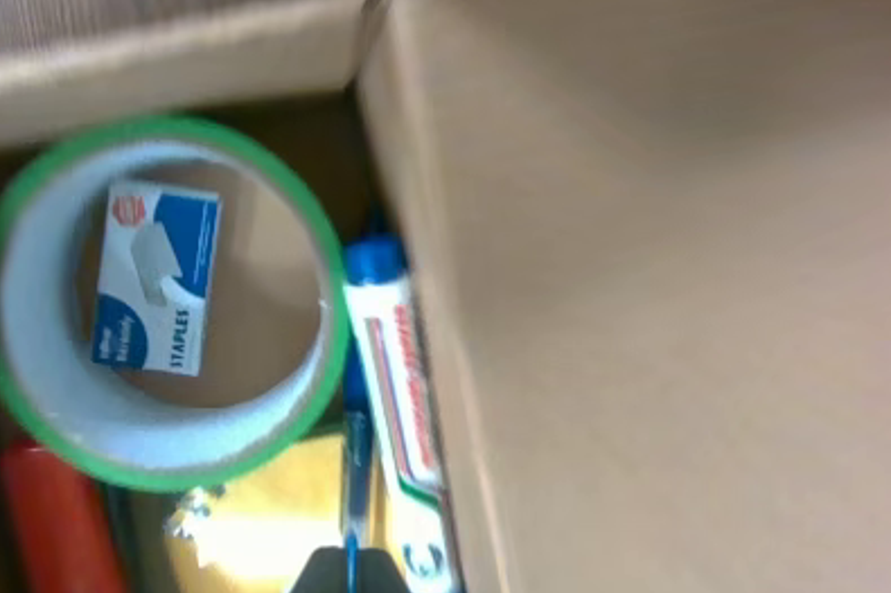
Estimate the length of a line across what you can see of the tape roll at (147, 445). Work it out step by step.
Actual size ≈ 8.9 cm
Edge pixels: (146, 121), (175, 489)
Size in the image = √((175 − 146)² + (489 − 121)²) = 369 px
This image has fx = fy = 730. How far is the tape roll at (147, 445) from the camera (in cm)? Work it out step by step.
Distance = focal length × actual size ÷ size in the image = 730 × 8.9 ÷ 369 = 17.6 cm
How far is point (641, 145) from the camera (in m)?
0.13
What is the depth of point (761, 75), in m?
0.13
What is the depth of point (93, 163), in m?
0.17
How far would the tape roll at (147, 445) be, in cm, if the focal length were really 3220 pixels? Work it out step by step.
Distance = focal length × actual size ÷ size in the image = 3220 × 8.9 ÷ 369 = 77.7 cm
